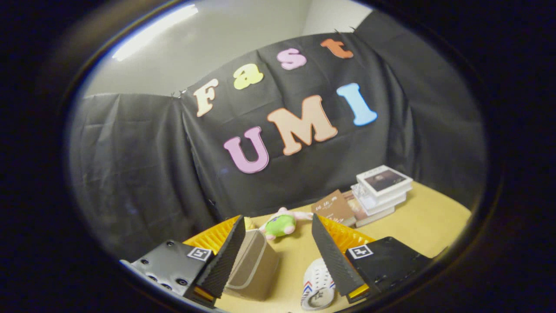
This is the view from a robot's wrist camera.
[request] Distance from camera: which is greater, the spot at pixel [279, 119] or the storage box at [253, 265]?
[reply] the spot at pixel [279, 119]
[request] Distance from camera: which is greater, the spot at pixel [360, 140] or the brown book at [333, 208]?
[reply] the spot at pixel [360, 140]
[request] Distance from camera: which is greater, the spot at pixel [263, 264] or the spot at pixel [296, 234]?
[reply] the spot at pixel [296, 234]
